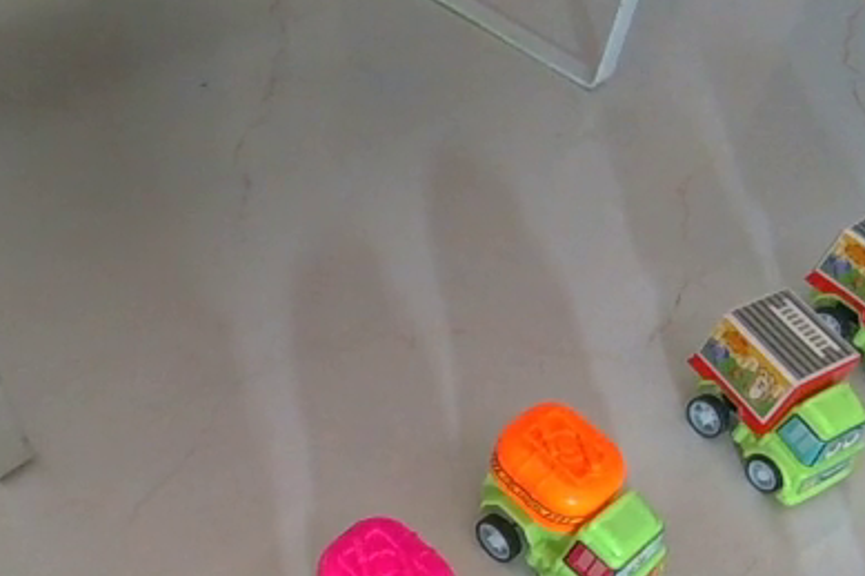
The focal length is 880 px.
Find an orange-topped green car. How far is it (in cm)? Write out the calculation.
Position in the image: (557, 505)
Opposite edges: (527, 560), (623, 460)
Span in pixels = sqrt((623 - 527)^2 + (560 - 460)^2) = 139 px
Real span ≈ 3.5 cm
Distance from the camera = focal length * real span / span in pixels = 880 * 3.5 / 139 = 22.2 cm
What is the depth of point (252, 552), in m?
0.226
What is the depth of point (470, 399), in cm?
26.2
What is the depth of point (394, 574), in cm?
18.9
